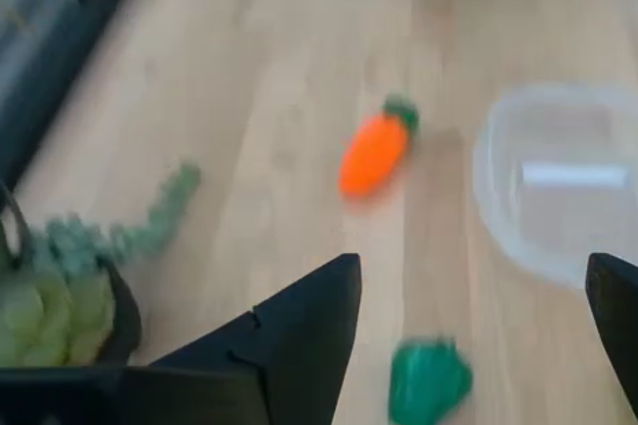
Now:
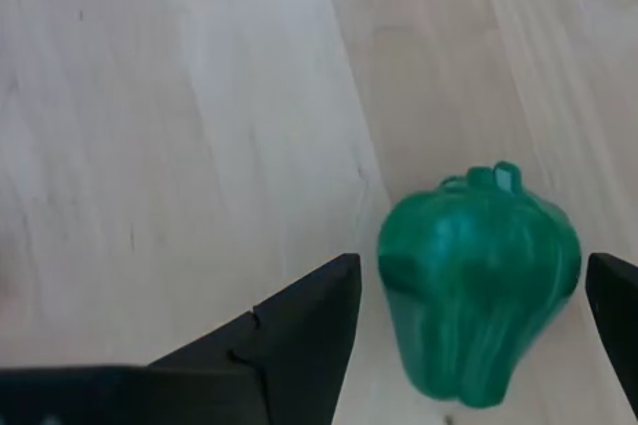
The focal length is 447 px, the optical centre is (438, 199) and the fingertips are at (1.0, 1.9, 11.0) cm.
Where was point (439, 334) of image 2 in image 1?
[405, 394]
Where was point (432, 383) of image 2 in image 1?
[397, 414]
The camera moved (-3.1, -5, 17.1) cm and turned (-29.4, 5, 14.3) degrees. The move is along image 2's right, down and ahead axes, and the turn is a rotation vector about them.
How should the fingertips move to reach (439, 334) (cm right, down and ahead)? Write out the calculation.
Same point in image 1: (405, 394)
Lens distortion: small
With the camera's turn undone = (405, 394) rotated by (29.4, -5, -14.3) degrees = (387, 163)
Disparity in y = 163 - 334 = -171 px
Pixels from centre = 163 - 199 = -36 px
Depth = (focal length * move down - pixels from centre * move ahead) / disparity = (447 * (-5) - (-36) * 17.1) / (-171) = (-2235 - (-615.6)) / (-171) = -1619.4 / (-171) = 9.5 cm
Right of the camera = (x - centre x) * depth / focal length = (439 - 438) * 9.5 / 447 = 0.0 cm
Down from the camera = (y - centre y) * depth / focal length = (334 - 199) * 9.5 / 447 = 2.9 cm
From the fingertips = (right, down, depth) - fingertips = (0.0, 2.9, 9.5) - (1.0, 1.9, 11.0) = (-1.0, 1.0, -1.5) cm
If I closed now, would that point be between the fingertips? yes
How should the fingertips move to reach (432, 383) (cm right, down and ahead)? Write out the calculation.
Same point in image 1: (397, 414)
Lens distortion: small
With the camera's turn undone = (397, 414) rotated by (29.4, -5, -14.3) degrees = (385, 180)
Disparity in y = 180 - 383 = -203 px
Pixels from centre = 180 - 199 = -19 px
Depth = (focal length * move down - pixels from centre * move ahead) / disparity = (447 * (-5) - (-19) * 17.1) / (-203) = (-2235 - (-324.9)) / (-203) = -1910.1 / (-203) = 9.4 cm
Right of the camera = (x - centre x) * depth / focal length = (432 - 438) * 9.4 / 447 = -0.1 cm
Down from the camera = (y - centre y) * depth / focal length = (383 - 199) * 9.4 / 447 = 3.9 cm
From the fingertips = (right, down, depth) - fingertips = (-0.1, 3.9, 9.4) - (1.0, 1.9, 11.0) = (-1.1, 2.0, -1.6) cm
If I closed now, would that point be between the fingertips? maybe
